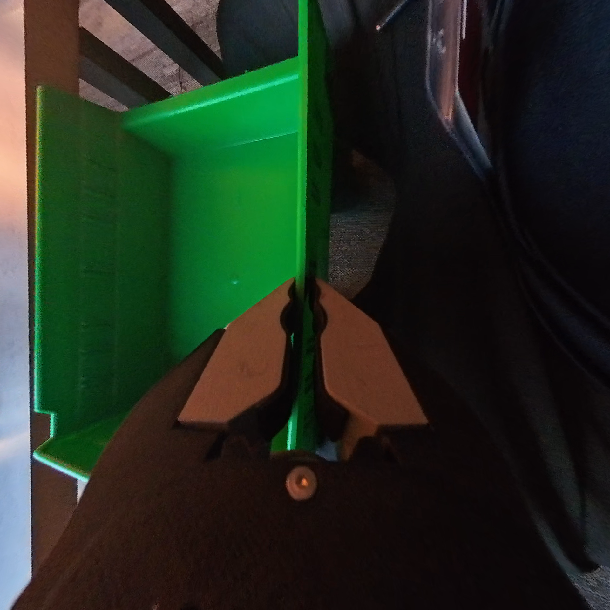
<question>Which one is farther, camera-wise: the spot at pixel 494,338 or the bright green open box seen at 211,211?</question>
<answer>The bright green open box seen at 211,211</answer>
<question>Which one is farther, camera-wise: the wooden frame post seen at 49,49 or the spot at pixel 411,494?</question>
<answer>The wooden frame post seen at 49,49</answer>
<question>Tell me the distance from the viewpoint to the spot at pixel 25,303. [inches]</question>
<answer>8.0 inches</answer>
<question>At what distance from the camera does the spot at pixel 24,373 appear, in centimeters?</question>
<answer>20.8 centimeters</answer>
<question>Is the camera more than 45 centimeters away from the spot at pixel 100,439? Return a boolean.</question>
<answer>False</answer>
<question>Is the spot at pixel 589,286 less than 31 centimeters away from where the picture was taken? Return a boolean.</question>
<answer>True</answer>
